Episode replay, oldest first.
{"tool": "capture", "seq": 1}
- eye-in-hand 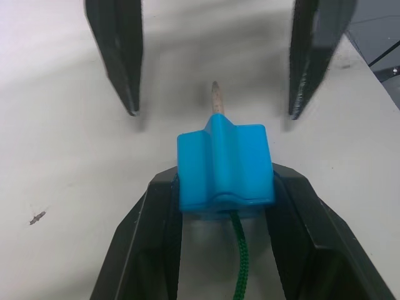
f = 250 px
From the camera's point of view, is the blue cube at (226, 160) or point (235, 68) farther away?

Point (235, 68).

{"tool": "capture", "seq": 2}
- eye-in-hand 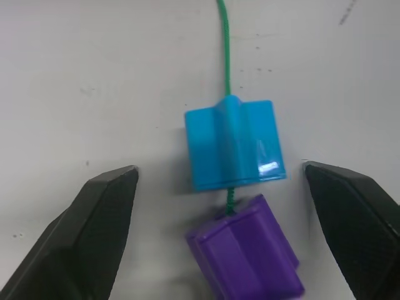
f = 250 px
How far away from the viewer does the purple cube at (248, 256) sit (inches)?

About 3.0 inches.

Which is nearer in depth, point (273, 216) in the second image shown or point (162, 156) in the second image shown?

Point (273, 216) in the second image shown.

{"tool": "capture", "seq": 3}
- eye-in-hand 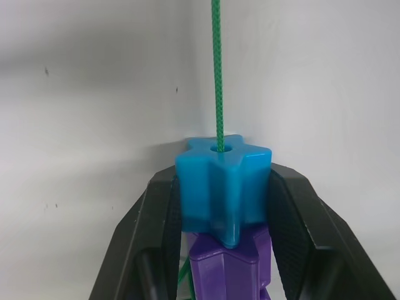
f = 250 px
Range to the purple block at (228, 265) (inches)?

About 3.3 inches.

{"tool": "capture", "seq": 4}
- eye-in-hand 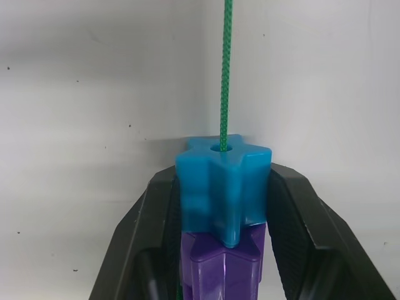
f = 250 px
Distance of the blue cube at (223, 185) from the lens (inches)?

About 3.1 inches.

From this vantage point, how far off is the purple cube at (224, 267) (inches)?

About 3.3 inches.

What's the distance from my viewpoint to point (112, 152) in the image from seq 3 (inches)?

About 4.1 inches.

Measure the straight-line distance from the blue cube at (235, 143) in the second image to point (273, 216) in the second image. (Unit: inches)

About 1.1 inches.

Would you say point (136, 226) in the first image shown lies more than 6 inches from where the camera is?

No.

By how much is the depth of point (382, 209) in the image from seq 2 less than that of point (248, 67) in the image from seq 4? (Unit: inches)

1.2 inches.

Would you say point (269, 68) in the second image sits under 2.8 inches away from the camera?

No.

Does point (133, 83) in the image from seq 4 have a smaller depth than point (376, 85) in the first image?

Yes.

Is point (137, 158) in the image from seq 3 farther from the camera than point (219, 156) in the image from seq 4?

Yes.

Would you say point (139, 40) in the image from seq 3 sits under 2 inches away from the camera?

No.

